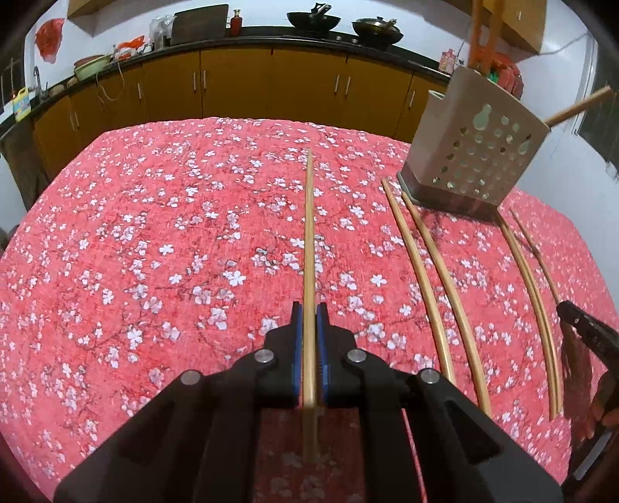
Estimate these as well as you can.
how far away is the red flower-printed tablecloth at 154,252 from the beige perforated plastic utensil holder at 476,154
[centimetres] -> 27.3 centimetres
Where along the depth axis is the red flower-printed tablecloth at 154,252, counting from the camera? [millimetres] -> 140 millimetres
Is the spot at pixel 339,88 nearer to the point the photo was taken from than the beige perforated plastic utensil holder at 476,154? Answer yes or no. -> no
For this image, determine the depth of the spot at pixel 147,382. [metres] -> 0.089 metres
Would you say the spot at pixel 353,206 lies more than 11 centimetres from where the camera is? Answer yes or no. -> yes
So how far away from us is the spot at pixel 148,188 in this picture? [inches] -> 7.1 inches
